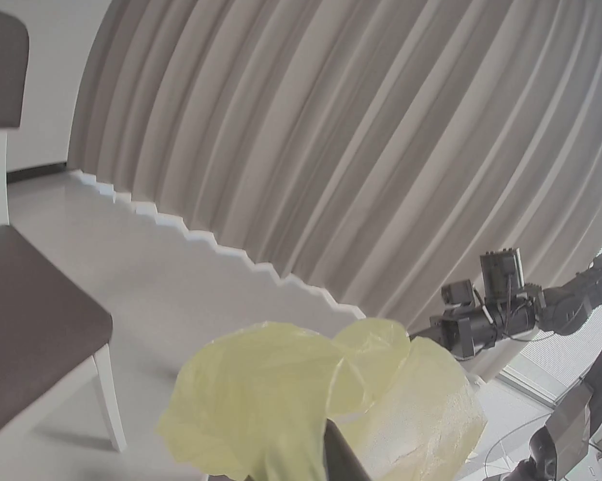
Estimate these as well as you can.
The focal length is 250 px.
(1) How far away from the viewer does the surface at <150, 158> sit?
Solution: 1.39 m
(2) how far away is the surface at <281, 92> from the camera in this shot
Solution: 1.16 m
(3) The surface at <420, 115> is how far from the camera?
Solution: 1.11 m
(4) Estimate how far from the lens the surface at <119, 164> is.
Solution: 1.41 m
